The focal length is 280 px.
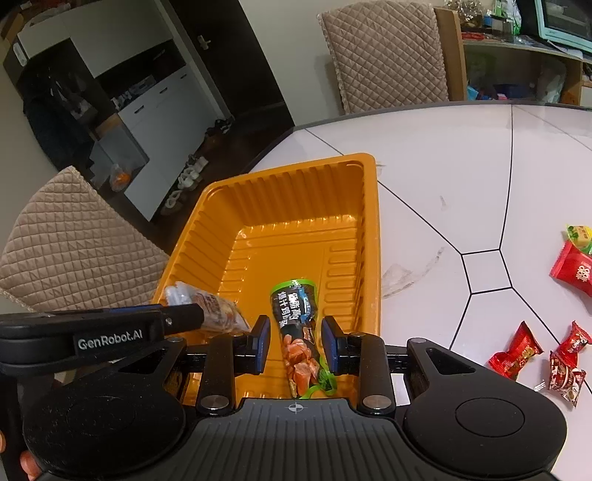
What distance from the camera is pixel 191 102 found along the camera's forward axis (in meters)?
2.34

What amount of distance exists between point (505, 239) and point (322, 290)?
0.672 ft

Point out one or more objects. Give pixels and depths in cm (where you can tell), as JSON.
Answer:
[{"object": "red packet", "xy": [573, 266]}, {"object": "clear packet", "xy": [207, 305]}, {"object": "dark green-topped snack pack", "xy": [298, 333], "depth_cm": 22.3}]

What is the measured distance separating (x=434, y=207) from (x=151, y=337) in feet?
0.99

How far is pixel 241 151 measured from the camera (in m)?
2.27

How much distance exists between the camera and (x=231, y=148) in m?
2.40

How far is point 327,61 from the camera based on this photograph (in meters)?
1.05

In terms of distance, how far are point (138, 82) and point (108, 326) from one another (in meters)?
2.71

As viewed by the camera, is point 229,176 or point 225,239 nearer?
point 225,239

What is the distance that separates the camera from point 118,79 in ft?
5.22

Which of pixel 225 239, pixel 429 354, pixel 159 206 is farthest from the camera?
pixel 159 206

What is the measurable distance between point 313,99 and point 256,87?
1.74m

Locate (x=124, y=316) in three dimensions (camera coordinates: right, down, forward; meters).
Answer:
(-0.076, 0.027, 0.104)

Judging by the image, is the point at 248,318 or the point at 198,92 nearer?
the point at 248,318

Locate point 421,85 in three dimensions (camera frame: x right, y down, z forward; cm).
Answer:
(48.4, -65.4, 83.6)

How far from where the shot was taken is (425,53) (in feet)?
2.40

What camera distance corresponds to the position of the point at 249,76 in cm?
243.8

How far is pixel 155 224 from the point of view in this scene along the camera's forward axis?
1.99 metres
